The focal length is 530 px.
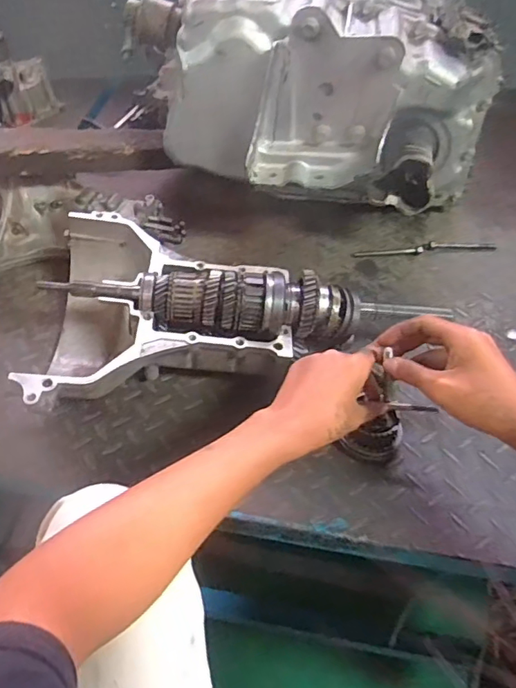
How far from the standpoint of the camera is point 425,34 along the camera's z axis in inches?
26.26

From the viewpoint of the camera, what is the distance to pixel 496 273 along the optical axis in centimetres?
80.2

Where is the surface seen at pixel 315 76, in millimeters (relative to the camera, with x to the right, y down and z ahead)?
(68, -332, 638)

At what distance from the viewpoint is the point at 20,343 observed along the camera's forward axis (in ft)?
2.31

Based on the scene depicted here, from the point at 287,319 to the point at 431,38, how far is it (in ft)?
1.34

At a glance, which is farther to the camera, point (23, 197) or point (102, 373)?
point (23, 197)

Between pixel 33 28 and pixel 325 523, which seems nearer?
pixel 325 523

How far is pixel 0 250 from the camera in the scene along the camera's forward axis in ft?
2.61

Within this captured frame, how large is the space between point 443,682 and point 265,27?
1080 millimetres

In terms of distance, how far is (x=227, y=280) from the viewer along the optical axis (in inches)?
23.43

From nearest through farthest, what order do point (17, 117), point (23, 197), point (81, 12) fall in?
1. point (23, 197)
2. point (17, 117)
3. point (81, 12)

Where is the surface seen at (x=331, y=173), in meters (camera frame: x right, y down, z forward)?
(0.093, -0.227, 0.693)

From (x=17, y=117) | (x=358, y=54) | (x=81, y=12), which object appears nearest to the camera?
(x=358, y=54)

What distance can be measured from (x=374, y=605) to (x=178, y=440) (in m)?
0.53

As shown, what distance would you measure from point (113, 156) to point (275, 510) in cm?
57.1

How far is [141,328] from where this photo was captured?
1.914 ft

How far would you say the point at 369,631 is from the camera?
95.0 cm

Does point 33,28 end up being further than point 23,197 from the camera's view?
Yes

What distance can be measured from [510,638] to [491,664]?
5.4 centimetres

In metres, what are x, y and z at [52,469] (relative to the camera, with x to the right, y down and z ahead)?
(-0.237, 0.141, 0.587)

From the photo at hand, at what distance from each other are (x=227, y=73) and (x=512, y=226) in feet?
1.68

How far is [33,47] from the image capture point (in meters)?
2.21

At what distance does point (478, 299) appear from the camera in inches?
30.91
